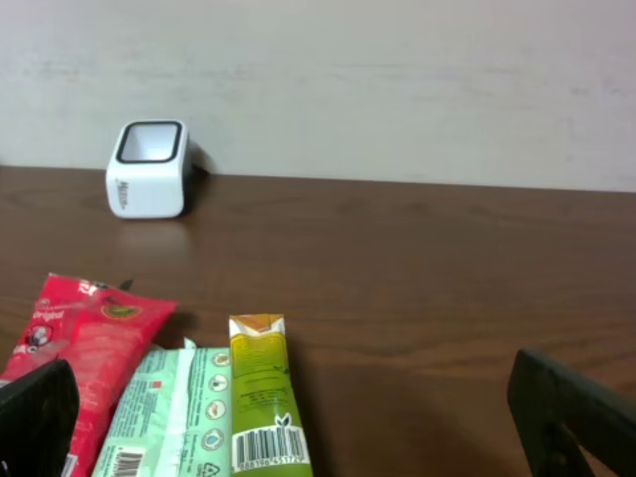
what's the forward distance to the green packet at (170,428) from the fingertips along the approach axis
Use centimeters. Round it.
11
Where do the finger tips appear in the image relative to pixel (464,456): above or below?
above
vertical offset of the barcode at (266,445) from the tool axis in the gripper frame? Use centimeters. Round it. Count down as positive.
10
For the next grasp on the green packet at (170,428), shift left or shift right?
left
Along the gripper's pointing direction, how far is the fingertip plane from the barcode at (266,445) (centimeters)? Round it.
7
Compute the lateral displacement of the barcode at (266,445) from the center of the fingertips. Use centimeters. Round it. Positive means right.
-1
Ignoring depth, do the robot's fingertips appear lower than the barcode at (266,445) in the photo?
no
